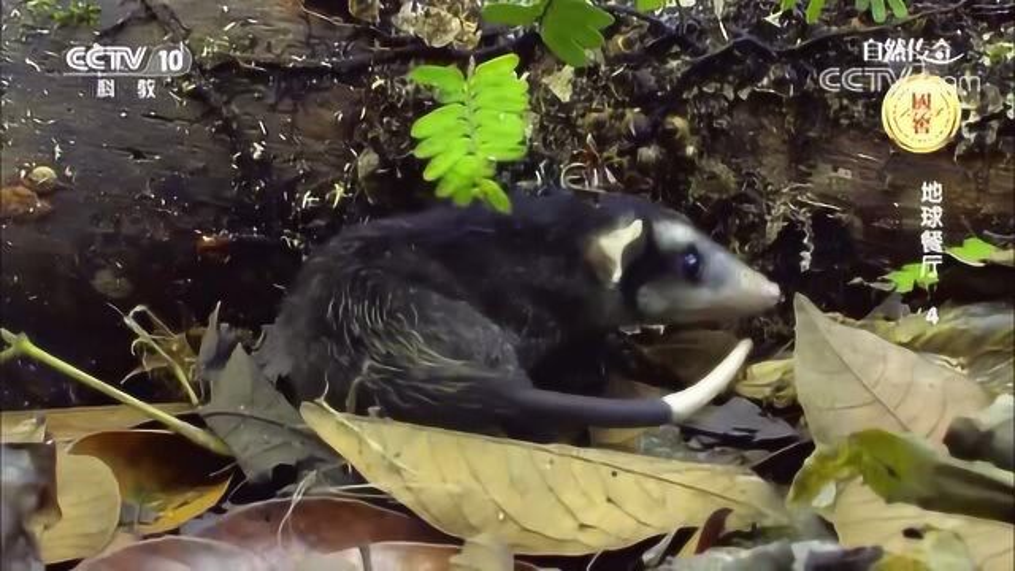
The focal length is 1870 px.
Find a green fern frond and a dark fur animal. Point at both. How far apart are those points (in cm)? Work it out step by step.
Green fern frond: at (471, 129), depth ≈ 106.3 cm
Dark fur animal: at (500, 308), depth ≈ 105.6 cm
Offset across the image ≈ 10.3 cm
Depth offset = 106.3 − 105.6 = 0.7 cm
Straight-line distance = √(offset across the image² + depth offset²) = √(10.3² + 0.7²) = 10.3 cm
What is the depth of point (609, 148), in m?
1.072
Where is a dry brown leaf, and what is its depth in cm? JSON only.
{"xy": [538, 484], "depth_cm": 103.7}
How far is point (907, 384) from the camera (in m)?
1.041
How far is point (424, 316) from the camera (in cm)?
105.7
